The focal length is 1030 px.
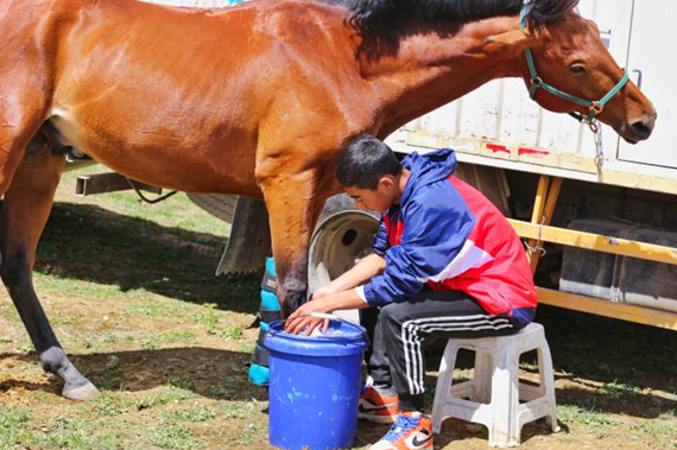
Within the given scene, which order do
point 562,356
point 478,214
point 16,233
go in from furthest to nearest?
point 562,356 → point 16,233 → point 478,214

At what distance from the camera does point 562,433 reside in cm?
499

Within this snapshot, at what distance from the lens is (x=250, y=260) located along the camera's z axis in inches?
277

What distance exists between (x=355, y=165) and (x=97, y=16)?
1.59 metres

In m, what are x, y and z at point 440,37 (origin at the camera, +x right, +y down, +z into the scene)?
(0.48, -0.89, 4.86)

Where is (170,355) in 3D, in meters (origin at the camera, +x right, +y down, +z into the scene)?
(-0.98, 0.76, 5.98)

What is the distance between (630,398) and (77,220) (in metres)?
5.99

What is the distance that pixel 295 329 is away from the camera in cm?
437

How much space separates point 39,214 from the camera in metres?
5.32

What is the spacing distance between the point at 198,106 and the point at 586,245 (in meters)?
2.31

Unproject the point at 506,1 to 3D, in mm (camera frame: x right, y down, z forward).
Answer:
(792, -1052, 4854)

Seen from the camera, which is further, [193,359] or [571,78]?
[193,359]

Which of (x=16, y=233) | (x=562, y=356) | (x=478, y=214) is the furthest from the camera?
(x=562, y=356)

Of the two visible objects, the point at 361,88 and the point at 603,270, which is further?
the point at 603,270

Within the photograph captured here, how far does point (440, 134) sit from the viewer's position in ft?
20.1

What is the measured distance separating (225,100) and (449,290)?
4.45ft

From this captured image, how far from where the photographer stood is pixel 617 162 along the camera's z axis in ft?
18.9

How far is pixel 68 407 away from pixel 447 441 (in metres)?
1.81

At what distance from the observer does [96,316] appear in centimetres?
677

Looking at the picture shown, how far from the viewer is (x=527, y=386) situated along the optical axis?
5.29 m

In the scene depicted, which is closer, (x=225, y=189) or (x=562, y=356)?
(x=225, y=189)

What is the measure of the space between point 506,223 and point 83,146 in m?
2.07

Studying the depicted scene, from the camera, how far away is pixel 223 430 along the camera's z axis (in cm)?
475
